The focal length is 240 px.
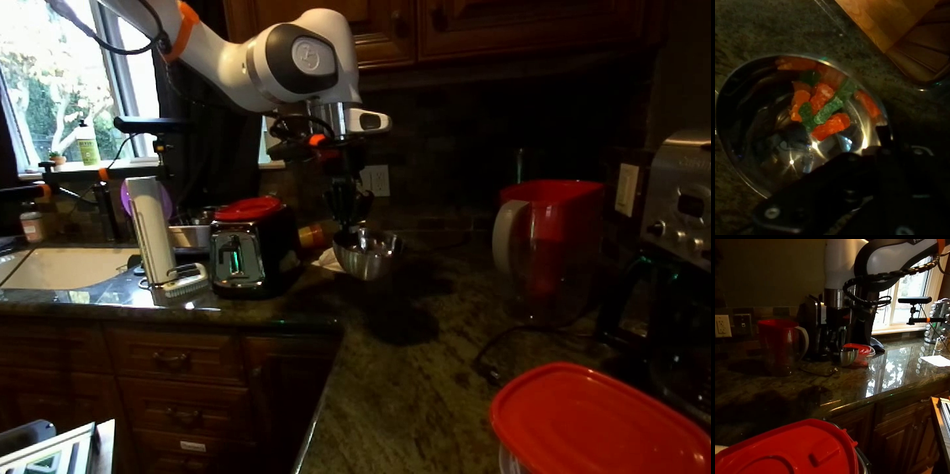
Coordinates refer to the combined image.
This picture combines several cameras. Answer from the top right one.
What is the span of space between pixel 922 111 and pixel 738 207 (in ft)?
1.182

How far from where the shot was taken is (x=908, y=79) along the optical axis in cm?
33.0

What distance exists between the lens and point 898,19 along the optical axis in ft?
3.634

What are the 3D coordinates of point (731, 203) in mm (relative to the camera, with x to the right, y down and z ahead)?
(-182, 156, 441)

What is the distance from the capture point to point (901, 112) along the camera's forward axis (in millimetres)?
344

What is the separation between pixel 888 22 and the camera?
44.04 inches

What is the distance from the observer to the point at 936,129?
34.6 centimetres

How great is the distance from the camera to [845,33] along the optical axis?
0.317 meters

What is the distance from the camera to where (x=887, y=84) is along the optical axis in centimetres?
33.3

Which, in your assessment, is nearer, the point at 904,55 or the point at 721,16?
the point at 721,16

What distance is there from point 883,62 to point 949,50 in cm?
23.8

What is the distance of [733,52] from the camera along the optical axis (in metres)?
0.344

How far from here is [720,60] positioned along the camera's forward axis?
350 millimetres

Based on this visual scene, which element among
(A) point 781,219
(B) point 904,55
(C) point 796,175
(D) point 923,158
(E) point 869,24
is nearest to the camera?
(A) point 781,219

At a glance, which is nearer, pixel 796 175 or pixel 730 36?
pixel 796 175

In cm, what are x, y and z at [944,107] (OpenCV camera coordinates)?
(15.9, -1.5, 33.4)

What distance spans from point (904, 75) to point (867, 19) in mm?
899

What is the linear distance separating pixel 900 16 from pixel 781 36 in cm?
93.8

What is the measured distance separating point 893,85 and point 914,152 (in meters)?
0.218

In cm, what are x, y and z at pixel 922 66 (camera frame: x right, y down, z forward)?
(20.2, -11.4, 52.8)

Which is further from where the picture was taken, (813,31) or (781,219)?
(813,31)

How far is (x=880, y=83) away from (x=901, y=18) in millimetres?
911

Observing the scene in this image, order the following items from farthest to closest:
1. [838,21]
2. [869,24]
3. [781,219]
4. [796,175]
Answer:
[869,24] → [838,21] → [796,175] → [781,219]
